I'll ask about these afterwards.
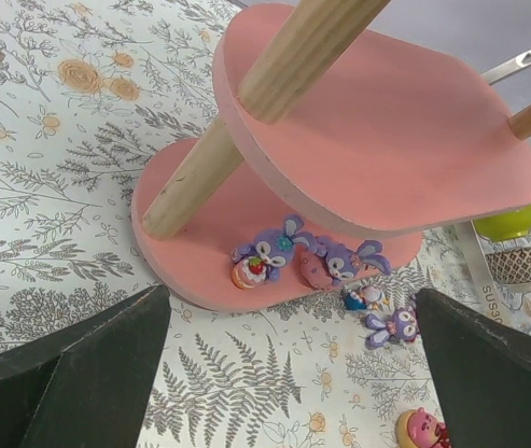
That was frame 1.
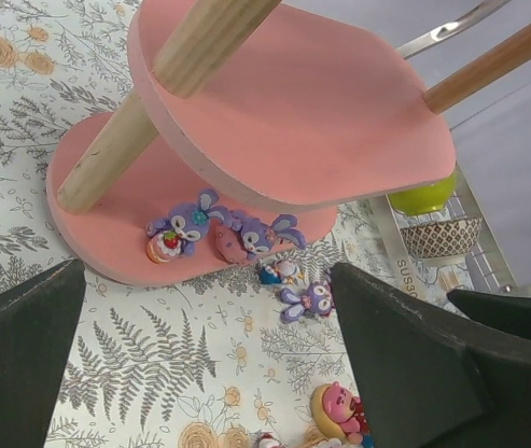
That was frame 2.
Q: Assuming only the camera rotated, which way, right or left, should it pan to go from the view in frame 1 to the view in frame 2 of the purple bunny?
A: Right
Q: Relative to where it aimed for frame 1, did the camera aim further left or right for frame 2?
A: Right
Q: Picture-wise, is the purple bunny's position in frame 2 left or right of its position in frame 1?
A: Left
